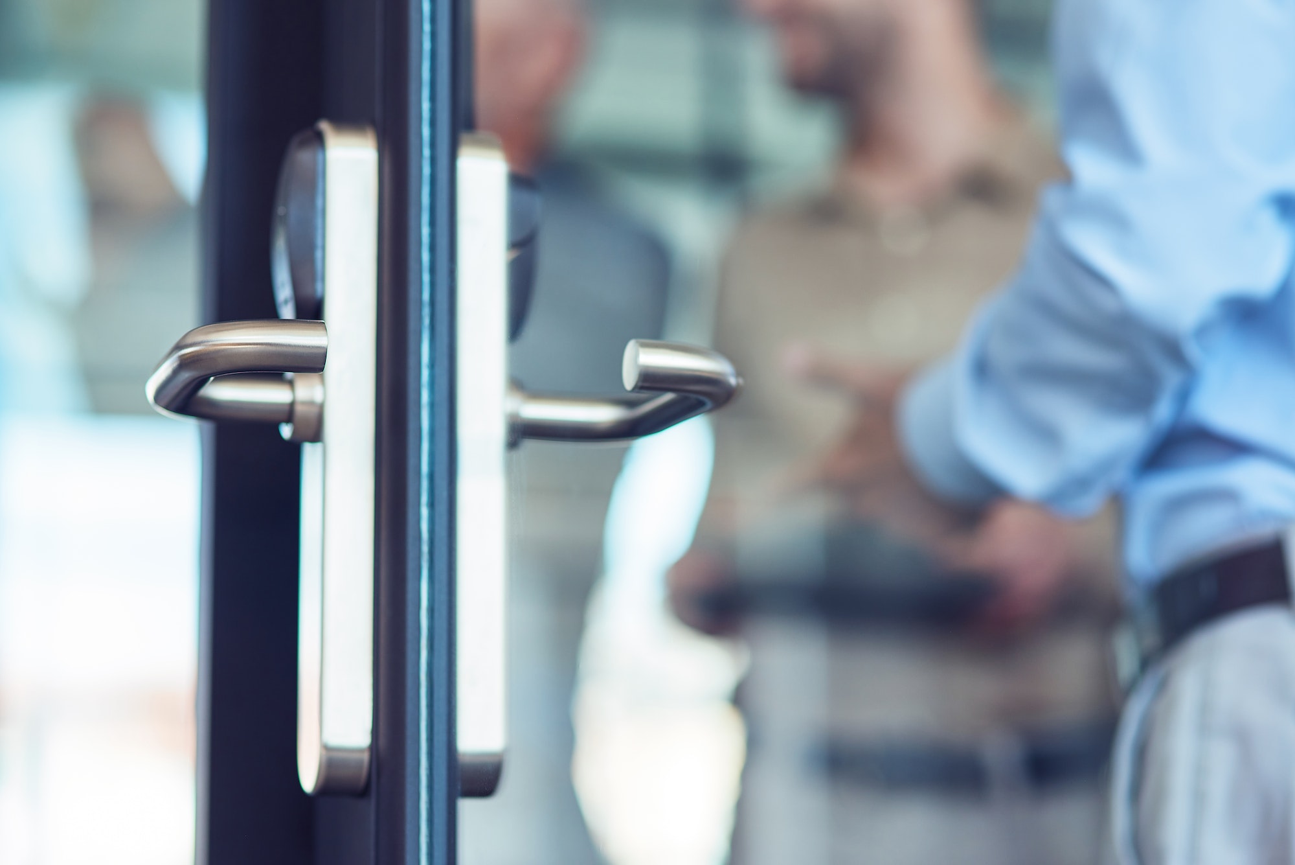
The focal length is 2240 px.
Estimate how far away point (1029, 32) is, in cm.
220.6
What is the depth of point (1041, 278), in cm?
113.8
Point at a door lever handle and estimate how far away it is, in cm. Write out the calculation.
Pixel: (636, 412)
Endpoints: (509, 430), (734, 370)
Size in pixels = sqrt((734 - 509)^2 + (430 - 370)^2) = 233 px
Real size ≈ 9.4 cm
Distance = focal length * real size / size in pixels = 2240 * 9.4 / 233 = 90.4 cm
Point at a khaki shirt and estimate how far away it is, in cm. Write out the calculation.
Pixel: (900, 325)
Endpoints: (843, 190), (946, 735)
Size in pixels = sqrt((946 - 843)^2 + (735 - 190)^2) = 555 px
Real size ≈ 50.4 cm
Distance = focal length * real size / size in pixels = 2240 * 50.4 / 555 = 203.4 cm
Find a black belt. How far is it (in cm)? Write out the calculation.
Pixel: (970, 762)
Endpoints: (820, 767), (1107, 754)
Size in pixels = sqrt((1107 - 820)^2 + (767 - 754)^2) = 287 px
Real size ≈ 24.8 cm
Distance = focal length * real size / size in pixels = 2240 * 24.8 / 287 = 193.6 cm
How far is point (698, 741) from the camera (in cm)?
190.5
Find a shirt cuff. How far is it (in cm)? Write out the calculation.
Pixel: (939, 439)
Endpoints: (915, 377), (963, 504)
Size in pixels = sqrt((963 - 915)^2 + (504 - 377)^2) = 136 px
Real size ≈ 8.0 cm
Distance = focal length * real size / size in pixels = 2240 * 8.0 / 136 = 131.8 cm
